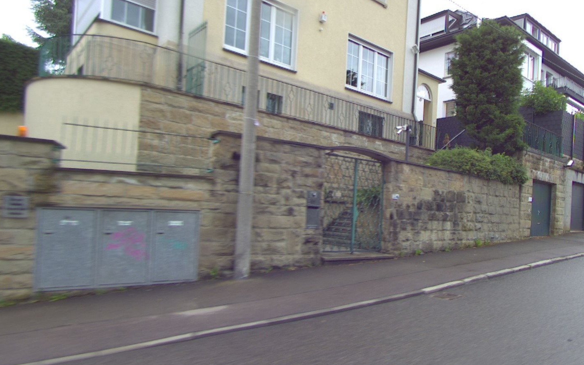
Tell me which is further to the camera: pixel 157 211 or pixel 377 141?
pixel 377 141

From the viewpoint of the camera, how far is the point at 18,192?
6330mm

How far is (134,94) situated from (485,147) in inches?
419

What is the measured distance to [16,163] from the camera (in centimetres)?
633

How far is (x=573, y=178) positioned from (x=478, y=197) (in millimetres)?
9552

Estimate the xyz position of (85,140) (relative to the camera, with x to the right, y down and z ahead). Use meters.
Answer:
(-4.59, -0.89, 9.53)

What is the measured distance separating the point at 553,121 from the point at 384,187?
1225 cm

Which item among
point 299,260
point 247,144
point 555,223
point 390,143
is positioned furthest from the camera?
point 555,223

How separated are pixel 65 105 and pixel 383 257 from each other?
8.02 meters

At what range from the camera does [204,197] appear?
7590 mm

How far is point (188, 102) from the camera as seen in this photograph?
1051 cm

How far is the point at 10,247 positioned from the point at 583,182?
2282 cm

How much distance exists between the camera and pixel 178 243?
24.0 feet

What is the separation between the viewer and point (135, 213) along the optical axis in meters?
7.07

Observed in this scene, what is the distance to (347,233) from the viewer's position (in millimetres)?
11556

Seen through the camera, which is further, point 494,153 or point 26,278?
point 494,153

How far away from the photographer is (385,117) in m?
17.2

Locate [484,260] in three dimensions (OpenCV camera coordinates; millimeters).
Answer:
(4579, 1779, 9411)

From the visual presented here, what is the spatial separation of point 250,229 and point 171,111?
4040 mm

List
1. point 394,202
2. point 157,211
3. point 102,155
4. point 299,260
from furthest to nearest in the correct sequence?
point 394,202 > point 102,155 > point 299,260 > point 157,211

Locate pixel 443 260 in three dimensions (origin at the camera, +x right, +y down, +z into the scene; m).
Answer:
(3.59, 1.78, 9.46)

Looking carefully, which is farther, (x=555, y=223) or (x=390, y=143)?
(x=555, y=223)

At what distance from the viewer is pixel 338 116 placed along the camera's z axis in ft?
51.2
